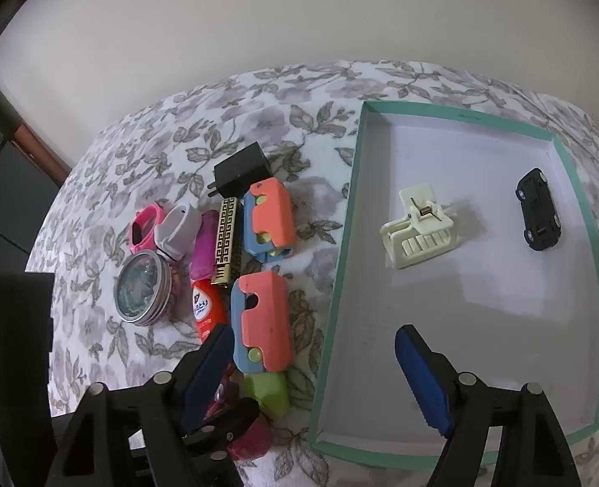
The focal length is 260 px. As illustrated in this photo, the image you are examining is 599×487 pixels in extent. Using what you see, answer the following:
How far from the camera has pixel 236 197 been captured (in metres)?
0.236

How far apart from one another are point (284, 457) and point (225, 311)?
11.8 centimetres

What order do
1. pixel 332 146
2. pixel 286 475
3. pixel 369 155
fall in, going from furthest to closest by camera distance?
pixel 332 146 → pixel 369 155 → pixel 286 475

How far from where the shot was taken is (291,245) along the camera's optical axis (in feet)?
0.618

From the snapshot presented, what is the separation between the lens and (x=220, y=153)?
291 millimetres

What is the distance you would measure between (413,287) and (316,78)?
12.87 inches

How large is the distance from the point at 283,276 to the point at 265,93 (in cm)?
29.0

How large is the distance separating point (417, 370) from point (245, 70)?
53.1cm

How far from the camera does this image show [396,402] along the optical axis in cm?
13.1

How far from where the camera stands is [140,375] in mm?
184

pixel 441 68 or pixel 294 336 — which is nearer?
pixel 294 336

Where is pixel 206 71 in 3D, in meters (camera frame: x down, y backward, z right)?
(-0.362, -0.423, -0.198)

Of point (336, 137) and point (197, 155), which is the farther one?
point (197, 155)

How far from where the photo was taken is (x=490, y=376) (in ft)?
0.384

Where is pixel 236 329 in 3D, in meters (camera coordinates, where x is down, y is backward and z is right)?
(0.058, -0.166, -0.044)

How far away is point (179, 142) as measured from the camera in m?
0.339

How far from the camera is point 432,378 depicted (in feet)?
0.225

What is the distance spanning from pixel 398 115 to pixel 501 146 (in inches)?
4.64

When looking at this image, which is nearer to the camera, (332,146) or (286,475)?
(286,475)

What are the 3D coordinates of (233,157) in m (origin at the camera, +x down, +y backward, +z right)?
(-0.085, -0.236, -0.065)

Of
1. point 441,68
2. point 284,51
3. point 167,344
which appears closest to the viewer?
point 167,344

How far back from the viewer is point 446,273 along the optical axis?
15.9 cm

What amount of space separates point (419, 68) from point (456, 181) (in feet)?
0.774
